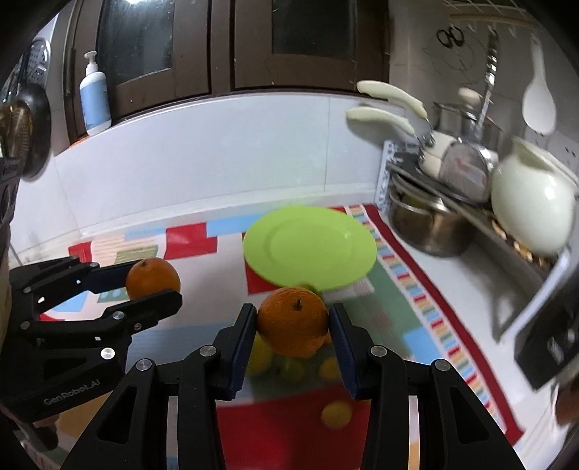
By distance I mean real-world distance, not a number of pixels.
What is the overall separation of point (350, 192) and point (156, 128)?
41.2 centimetres

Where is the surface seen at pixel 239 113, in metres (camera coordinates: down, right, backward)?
(-0.233, -0.093, -0.327)

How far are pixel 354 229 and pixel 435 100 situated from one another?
37.7 cm

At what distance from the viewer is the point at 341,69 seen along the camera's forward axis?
35.9 cm

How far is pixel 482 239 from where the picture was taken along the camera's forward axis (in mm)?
385

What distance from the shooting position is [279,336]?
0.11 metres

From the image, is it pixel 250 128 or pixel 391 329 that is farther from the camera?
pixel 250 128

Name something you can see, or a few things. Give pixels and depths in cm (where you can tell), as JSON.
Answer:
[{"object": "blue pump bottle", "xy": [93, 101]}, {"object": "plate", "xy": [309, 247], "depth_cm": 37.6}]

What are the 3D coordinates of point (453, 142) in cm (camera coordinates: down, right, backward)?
(-16.4, 25.1, -25.1)

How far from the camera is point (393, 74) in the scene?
36.5cm

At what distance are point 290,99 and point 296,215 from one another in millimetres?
226

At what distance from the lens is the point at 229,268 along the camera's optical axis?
0.34m

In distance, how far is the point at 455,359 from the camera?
0.667 ft

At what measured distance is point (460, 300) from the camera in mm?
278

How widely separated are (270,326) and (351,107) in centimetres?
40.1

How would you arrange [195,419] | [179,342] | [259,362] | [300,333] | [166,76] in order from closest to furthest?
1. [195,419]
2. [300,333]
3. [259,362]
4. [179,342]
5. [166,76]

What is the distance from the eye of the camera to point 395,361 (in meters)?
0.06

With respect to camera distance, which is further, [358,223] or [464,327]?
[358,223]
